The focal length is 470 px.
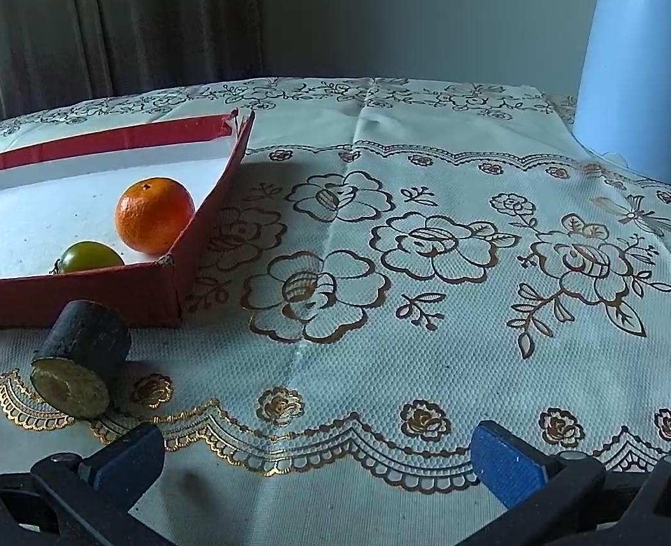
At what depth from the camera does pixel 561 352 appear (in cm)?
18.5

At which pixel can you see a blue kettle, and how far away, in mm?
(659, 54), 290 mm

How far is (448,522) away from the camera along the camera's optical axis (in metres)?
0.13

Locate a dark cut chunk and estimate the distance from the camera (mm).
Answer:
(84, 357), 151 mm

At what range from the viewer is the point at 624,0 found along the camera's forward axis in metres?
0.30

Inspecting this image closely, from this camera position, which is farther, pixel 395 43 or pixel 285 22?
pixel 285 22

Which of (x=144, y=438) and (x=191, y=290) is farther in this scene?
(x=191, y=290)

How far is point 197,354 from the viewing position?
0.620 feet

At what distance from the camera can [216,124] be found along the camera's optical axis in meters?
0.34

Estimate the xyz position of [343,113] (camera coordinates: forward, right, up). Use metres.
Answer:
(0.430, 0.008, 0.149)

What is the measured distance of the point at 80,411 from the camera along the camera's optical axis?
15.9 centimetres

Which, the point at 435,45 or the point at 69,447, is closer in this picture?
the point at 69,447

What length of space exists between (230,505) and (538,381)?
0.406 ft

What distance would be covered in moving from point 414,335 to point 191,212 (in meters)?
0.13

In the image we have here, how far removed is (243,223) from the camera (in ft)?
0.89

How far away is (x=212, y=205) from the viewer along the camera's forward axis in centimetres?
24.2

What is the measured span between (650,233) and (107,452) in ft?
1.02

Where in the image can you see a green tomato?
(90, 258)

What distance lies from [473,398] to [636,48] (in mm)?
334

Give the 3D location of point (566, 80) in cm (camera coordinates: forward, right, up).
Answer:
(91.4, 51.5, 43.7)
